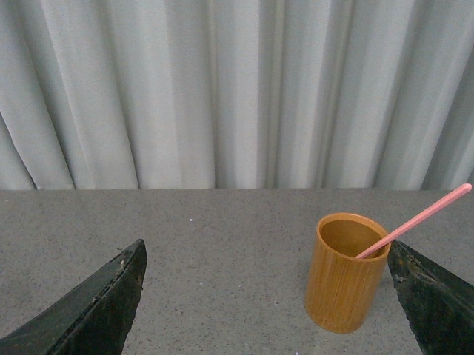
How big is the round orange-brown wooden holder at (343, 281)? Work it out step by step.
True size: about 14.9 cm
Edge pixels: (337, 332), (356, 215)
Size in pixels = sqrt((356 - 337)^2 + (332 - 215)^2) = 119 px
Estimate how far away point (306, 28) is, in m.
0.523
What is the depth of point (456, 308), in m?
0.072
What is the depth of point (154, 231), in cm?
53.6
